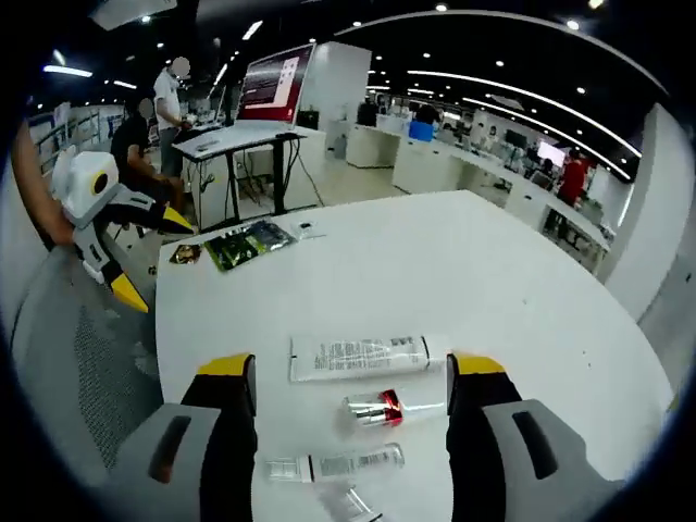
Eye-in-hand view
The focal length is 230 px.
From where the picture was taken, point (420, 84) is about 4.40 m away.
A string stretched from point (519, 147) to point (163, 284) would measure 5.81 m.
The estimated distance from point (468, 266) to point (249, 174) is 2.18 m.
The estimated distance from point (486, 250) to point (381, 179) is 2.98 m.
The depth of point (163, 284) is 0.29 m.
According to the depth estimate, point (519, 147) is 3.63 m from the camera.
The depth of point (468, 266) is 0.45 m.
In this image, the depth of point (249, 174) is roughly 2.02 m.
